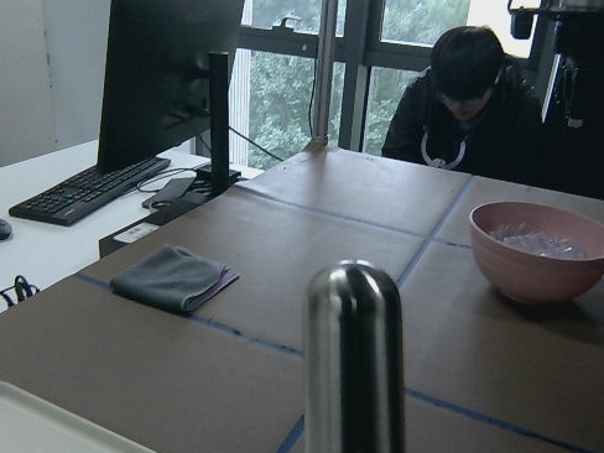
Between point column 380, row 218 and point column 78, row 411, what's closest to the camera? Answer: Point column 78, row 411.
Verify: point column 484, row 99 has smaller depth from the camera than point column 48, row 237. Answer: No.
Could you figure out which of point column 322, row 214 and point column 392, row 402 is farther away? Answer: Point column 322, row 214.
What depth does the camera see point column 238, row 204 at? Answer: 1.060 m.
